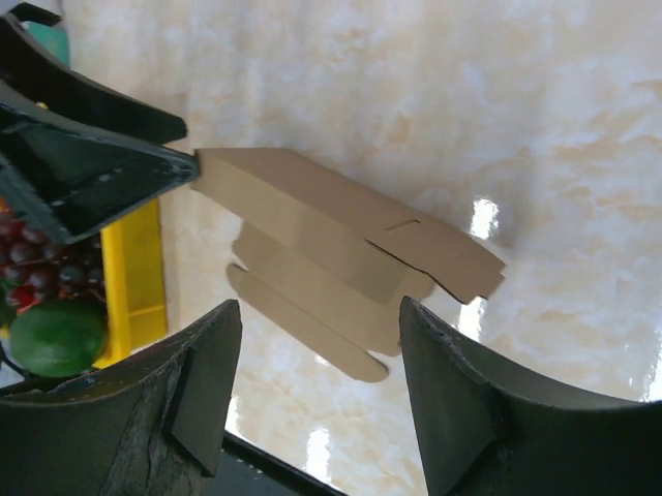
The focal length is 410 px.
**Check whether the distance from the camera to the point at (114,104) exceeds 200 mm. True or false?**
true

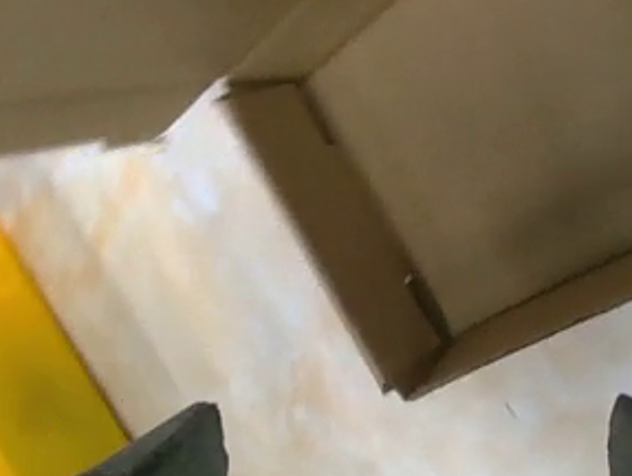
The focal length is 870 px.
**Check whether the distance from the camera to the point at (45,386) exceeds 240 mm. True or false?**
true

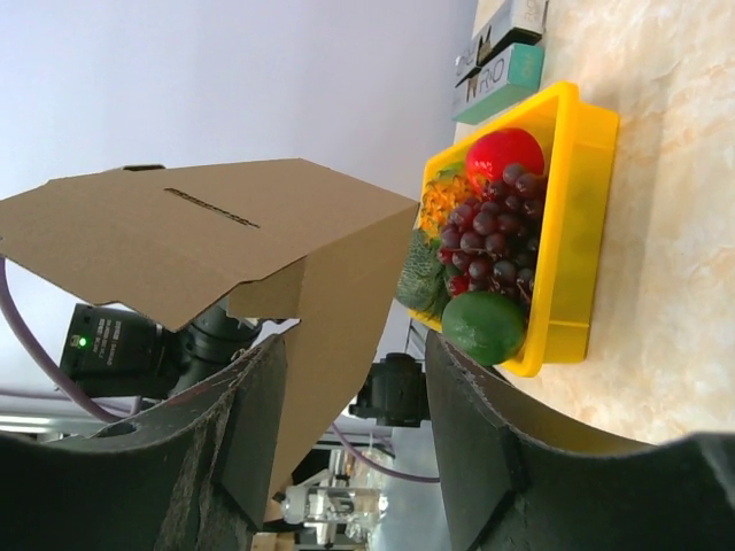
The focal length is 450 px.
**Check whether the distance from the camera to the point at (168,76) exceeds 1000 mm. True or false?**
false

